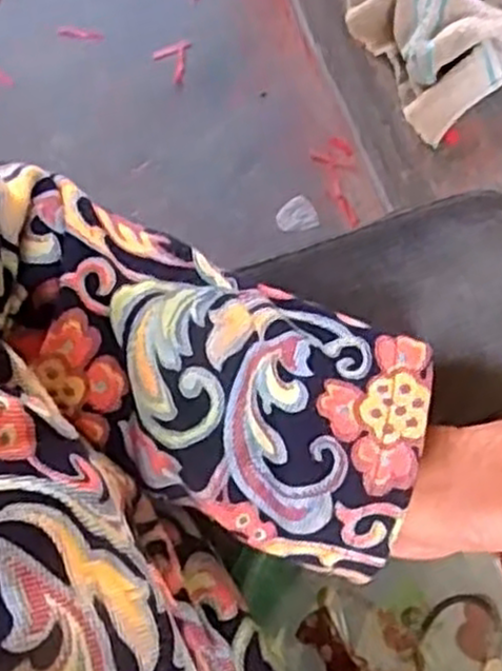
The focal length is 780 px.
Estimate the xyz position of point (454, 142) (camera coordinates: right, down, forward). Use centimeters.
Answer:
(18.7, -17.7, 69.3)

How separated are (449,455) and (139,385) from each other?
0.433ft

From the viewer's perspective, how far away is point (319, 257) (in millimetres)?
400

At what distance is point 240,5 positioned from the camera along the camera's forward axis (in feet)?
3.182

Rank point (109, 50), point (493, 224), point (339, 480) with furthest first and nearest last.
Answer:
point (109, 50) > point (493, 224) > point (339, 480)

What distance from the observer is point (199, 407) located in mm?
321

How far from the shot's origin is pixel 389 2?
69.3 cm

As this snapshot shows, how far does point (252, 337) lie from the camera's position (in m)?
0.324

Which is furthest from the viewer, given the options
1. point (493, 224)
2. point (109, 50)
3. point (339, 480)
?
point (109, 50)

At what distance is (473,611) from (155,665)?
288mm

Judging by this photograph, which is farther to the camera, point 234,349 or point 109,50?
point 109,50

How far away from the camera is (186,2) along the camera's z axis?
98.3 cm

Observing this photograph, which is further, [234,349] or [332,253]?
[332,253]

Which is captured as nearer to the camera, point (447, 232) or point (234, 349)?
point (234, 349)

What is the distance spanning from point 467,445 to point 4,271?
201 mm

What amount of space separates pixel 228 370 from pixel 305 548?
8.0 centimetres

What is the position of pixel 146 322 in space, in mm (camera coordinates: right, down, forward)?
(-41, -6, 311)

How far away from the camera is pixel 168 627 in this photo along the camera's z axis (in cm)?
22.7

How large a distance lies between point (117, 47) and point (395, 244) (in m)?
0.742

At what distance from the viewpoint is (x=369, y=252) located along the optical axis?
0.386 metres

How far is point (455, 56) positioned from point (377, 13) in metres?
0.093

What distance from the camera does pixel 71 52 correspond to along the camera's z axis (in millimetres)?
1014

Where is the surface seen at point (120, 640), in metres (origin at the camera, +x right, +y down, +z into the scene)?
(-0.033, 0.078, 0.210)
